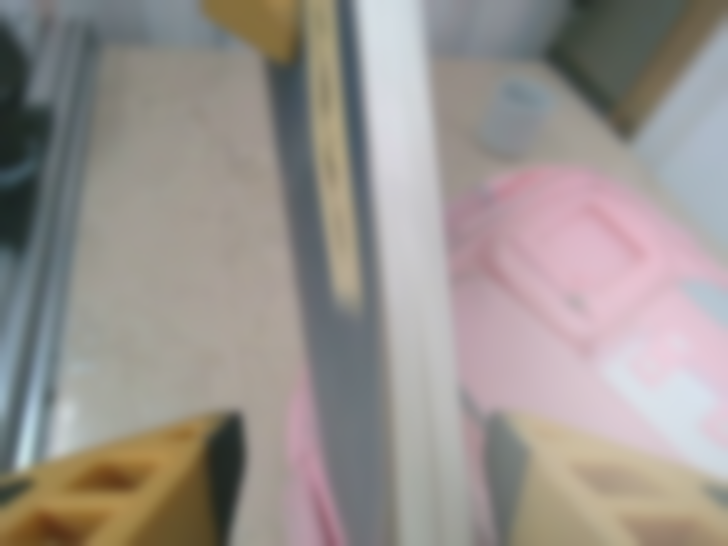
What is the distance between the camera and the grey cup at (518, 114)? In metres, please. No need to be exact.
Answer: 0.52 m
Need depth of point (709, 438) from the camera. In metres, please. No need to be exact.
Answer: 0.30 m
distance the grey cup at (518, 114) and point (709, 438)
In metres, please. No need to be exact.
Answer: 0.37 m
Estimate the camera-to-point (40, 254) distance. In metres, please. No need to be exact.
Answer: 0.37 m
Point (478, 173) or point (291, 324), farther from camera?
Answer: point (478, 173)
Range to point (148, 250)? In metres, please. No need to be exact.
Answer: 0.39 m
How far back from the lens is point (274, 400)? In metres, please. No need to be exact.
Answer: 0.33 m
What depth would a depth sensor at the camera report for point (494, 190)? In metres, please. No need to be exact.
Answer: 0.44 m
